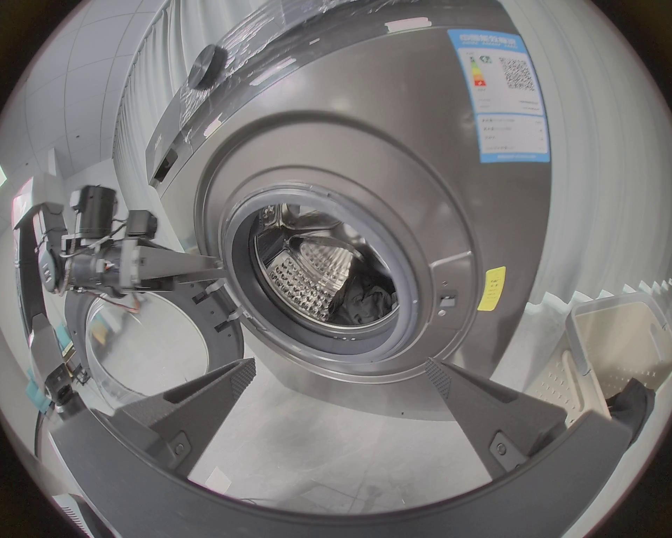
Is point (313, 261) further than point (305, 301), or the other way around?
point (313, 261)

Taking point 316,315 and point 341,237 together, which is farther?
point 341,237

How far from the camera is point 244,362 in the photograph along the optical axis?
0.08 m

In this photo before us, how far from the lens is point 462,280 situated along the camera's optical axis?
163 mm

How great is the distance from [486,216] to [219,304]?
423 millimetres

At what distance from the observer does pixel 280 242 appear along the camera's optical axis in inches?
21.81

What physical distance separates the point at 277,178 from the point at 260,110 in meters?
0.07

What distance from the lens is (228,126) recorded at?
0.15 m

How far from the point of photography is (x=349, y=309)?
0.47m

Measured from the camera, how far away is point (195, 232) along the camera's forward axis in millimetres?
277

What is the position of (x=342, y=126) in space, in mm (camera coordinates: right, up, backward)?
(5, 118, -128)

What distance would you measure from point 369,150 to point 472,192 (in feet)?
0.30

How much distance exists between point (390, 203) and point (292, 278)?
46.0 cm

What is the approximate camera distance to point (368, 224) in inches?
6.65

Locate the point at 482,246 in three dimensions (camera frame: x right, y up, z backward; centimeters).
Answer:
(13.2, 2.0, -13.5)

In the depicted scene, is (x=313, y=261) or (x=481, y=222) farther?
(x=313, y=261)

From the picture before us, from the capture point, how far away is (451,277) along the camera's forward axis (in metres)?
0.17
